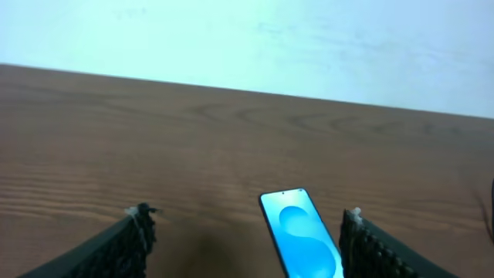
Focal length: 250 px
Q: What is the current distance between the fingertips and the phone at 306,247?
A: Distance is 24.3 cm.
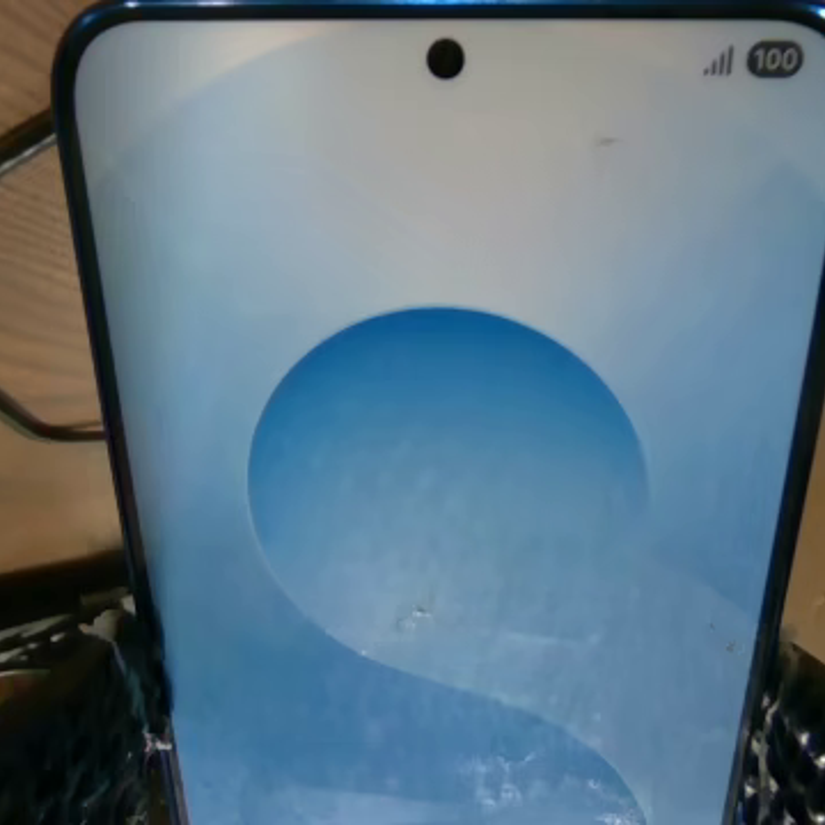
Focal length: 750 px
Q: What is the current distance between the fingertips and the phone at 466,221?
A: Distance is 5.7 cm.
